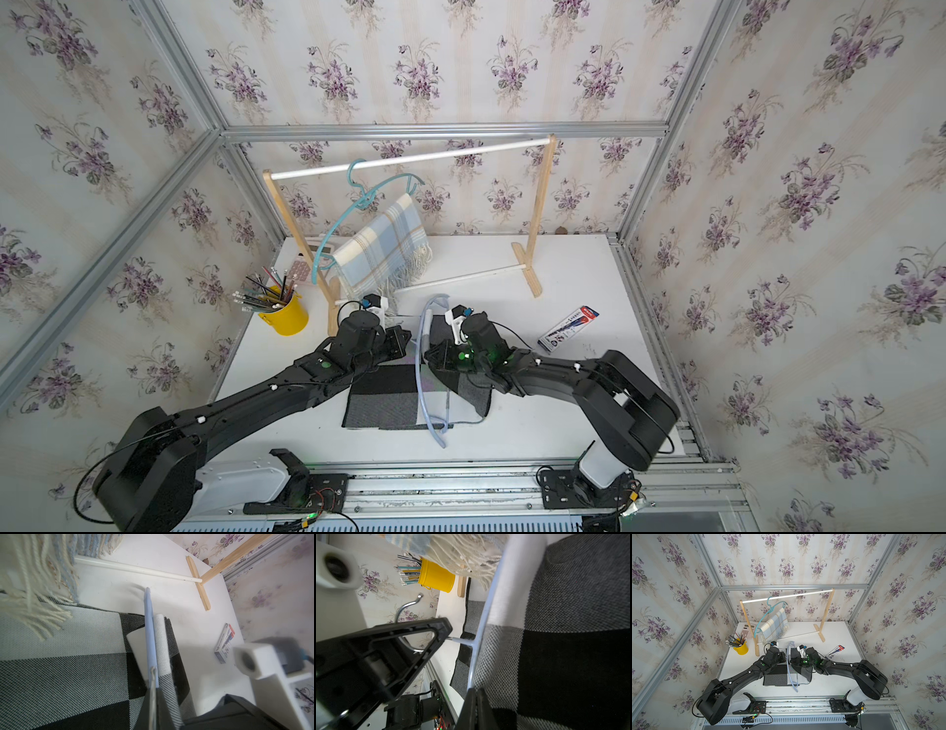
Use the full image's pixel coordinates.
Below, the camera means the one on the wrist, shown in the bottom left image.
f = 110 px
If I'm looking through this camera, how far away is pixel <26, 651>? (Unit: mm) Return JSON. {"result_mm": 134}
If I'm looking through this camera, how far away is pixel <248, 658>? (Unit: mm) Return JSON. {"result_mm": 119}
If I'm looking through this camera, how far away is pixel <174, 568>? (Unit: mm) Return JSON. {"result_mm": 384}
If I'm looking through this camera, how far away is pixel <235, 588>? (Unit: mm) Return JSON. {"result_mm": 676}
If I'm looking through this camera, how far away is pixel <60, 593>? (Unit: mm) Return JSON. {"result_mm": 175}
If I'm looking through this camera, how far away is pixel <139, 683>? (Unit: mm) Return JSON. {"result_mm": 197}
